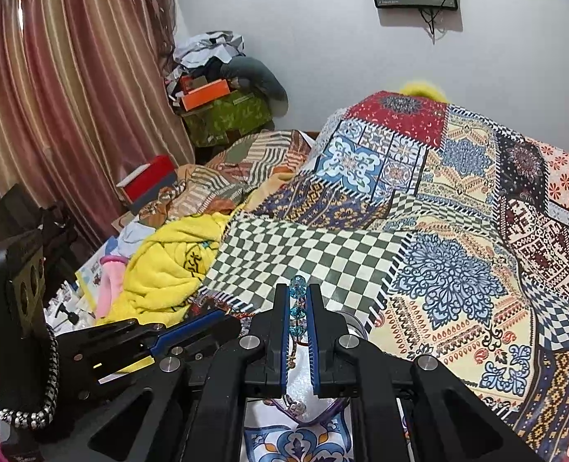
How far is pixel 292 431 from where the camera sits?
164mm

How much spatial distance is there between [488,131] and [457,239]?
410mm

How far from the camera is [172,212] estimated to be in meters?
0.775

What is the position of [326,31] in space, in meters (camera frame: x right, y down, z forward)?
(0.219, -1.092, 1.060)

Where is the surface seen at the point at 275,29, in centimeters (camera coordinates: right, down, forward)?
(-6.4, -122.2, 118.8)

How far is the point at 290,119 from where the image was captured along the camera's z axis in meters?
1.661

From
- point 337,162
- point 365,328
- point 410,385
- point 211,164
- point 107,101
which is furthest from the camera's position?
point 107,101

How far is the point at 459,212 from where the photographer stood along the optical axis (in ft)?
1.189

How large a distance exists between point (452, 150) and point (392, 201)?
0.771 ft

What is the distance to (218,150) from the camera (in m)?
1.547

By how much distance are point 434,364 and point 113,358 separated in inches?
6.68

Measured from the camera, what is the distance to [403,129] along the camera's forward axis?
507 millimetres

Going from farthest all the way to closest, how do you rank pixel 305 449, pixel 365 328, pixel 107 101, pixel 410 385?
pixel 107 101 > pixel 365 328 > pixel 305 449 > pixel 410 385

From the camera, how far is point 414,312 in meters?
0.199

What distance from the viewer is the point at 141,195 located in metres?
1.021

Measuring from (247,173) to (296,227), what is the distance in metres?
0.664

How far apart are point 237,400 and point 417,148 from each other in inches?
22.73

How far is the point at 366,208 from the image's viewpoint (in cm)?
43.8

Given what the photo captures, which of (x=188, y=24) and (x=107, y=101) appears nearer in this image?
(x=107, y=101)

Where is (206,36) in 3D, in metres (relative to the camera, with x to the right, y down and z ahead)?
(-0.506, -1.225, 1.204)

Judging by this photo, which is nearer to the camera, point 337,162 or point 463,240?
point 463,240

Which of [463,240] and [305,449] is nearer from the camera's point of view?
[305,449]

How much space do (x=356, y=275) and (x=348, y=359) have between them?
17.9 centimetres
